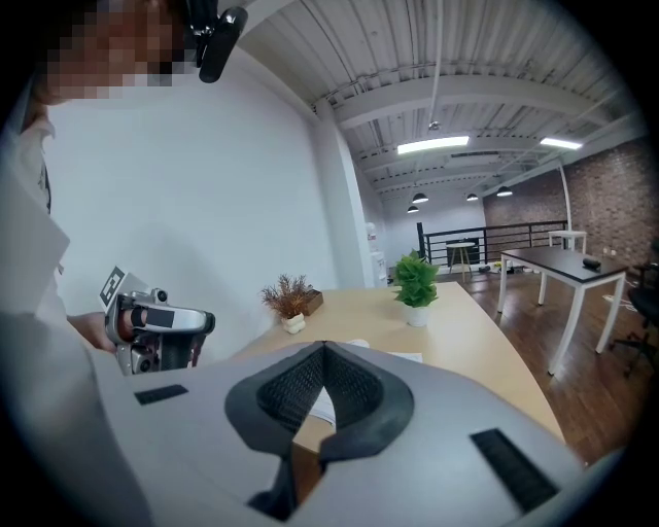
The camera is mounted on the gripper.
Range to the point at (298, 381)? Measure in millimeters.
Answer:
78 millimeters
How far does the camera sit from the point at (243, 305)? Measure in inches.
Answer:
26.2 inches
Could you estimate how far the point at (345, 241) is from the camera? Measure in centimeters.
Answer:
163.0 centimeters
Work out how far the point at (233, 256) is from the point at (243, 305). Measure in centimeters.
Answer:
22.8 centimeters
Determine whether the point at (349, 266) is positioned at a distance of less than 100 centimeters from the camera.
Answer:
No
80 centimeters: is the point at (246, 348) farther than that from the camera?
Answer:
No
